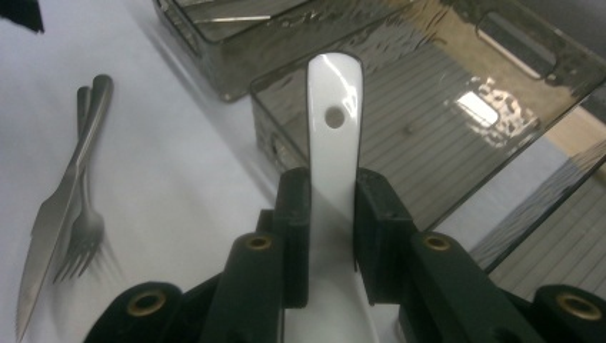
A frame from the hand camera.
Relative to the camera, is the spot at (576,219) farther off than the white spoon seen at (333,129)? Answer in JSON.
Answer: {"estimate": true}
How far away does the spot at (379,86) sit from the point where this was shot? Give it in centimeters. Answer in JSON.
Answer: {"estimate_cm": 32.4}
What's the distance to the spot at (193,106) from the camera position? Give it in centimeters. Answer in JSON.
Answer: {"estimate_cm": 30.1}
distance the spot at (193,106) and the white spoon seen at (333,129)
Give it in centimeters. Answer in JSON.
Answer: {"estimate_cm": 25.1}
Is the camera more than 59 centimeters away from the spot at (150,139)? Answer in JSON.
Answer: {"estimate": false}
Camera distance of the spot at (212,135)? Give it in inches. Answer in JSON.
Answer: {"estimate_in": 11.4}
